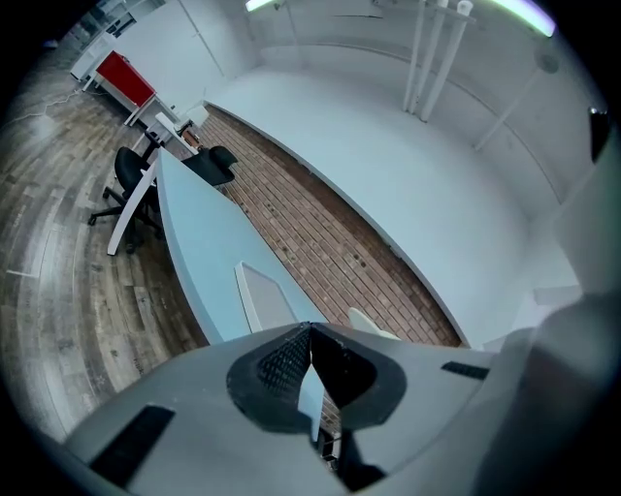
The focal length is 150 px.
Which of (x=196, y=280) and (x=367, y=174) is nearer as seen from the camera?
(x=196, y=280)

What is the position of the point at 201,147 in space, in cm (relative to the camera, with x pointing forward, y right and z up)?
(135.3, -138.1, 128.1)

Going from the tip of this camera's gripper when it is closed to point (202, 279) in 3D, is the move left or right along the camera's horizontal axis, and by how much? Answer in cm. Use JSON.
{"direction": "left", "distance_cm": 26.1}

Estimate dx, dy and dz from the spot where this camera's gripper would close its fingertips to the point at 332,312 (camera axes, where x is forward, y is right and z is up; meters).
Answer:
(0.880, 0.139, -0.395)

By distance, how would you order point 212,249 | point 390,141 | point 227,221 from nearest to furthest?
point 212,249 → point 227,221 → point 390,141

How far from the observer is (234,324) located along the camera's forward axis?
0.917 feet

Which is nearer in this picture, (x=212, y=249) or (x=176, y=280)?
(x=212, y=249)

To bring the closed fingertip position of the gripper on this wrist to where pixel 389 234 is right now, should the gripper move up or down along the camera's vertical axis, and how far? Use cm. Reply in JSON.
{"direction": "up", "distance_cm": 15.1}

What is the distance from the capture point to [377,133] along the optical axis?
1075 mm

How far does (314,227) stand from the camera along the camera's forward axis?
1.129 m

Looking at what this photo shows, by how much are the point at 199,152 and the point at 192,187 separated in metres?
1.056

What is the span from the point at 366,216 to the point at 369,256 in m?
0.289

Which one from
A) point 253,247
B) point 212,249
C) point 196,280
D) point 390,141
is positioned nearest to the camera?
point 196,280

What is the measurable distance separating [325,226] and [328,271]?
0.350 metres

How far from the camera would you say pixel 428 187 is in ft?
3.017

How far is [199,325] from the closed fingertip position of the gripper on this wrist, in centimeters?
30.0

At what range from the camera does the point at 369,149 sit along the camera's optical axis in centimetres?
104.6

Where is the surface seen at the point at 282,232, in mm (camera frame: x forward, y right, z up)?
(1157, -232, 134)

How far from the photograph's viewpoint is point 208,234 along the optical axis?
0.450m

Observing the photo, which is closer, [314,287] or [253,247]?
[253,247]

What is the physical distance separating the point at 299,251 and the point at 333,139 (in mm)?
1041

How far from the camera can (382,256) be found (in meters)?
1.016

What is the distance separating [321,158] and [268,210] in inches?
24.80

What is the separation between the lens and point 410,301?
0.922 m

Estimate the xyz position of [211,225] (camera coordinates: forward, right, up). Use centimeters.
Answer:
(51.7, -40.3, 9.8)

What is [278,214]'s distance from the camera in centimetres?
119.6

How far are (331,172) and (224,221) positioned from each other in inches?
32.74
